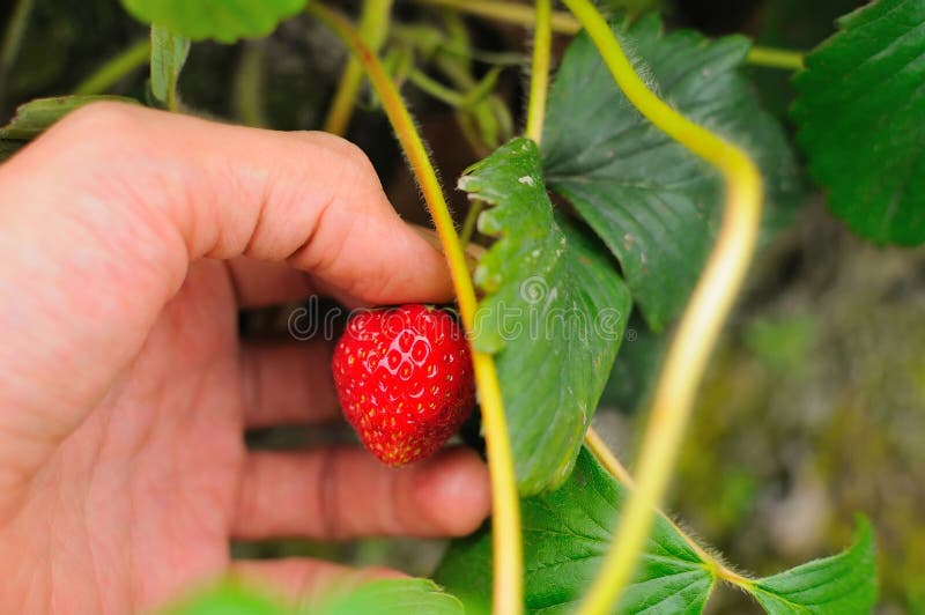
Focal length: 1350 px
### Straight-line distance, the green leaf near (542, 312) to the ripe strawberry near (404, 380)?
roughly 3.2 cm

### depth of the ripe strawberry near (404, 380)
roughly 23.7 cm

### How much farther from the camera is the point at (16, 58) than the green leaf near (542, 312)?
roughly 9.6 cm

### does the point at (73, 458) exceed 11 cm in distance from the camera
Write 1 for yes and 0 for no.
1

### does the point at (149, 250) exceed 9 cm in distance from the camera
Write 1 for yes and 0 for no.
1

